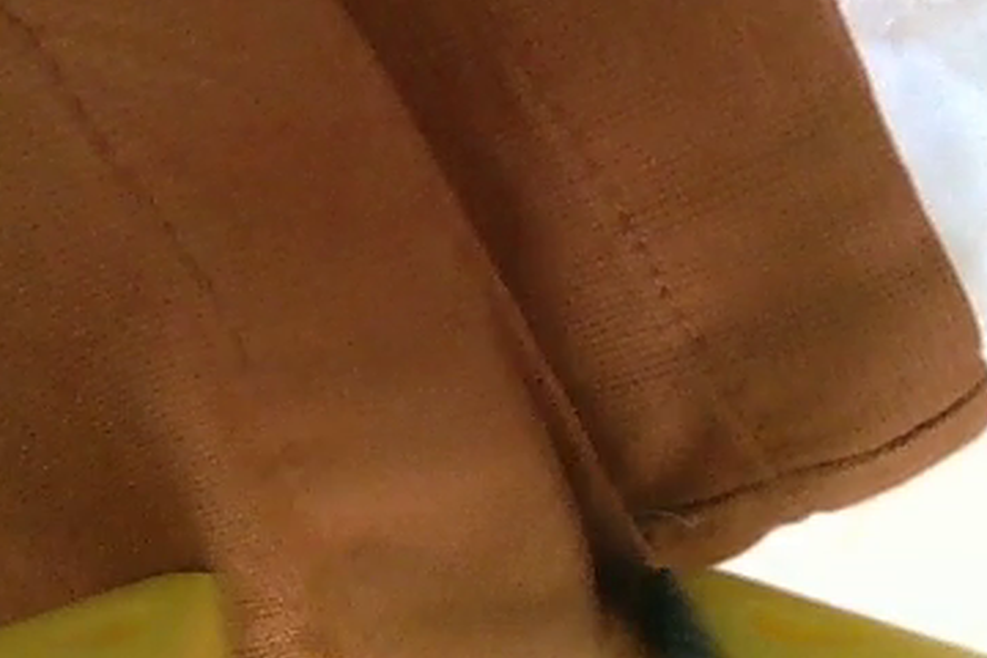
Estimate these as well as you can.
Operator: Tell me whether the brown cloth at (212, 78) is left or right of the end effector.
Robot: From the hand's current position, the brown cloth at (212, 78) is to the left.
